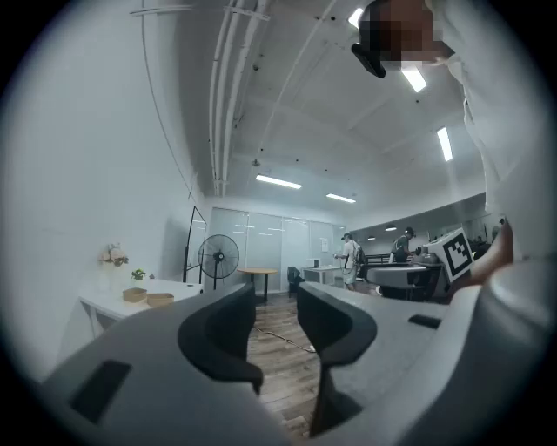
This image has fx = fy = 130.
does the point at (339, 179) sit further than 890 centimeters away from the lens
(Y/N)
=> N.
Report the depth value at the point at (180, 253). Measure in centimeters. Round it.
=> The camera is 203 centimeters from the point at (180, 253).
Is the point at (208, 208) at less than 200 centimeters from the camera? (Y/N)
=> N.
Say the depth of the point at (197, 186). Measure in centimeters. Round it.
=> The depth is 273 centimeters.
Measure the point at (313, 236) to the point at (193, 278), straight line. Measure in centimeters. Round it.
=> Around 420 centimeters, point to point.
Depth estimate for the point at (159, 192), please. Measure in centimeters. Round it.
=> Its depth is about 116 centimeters.
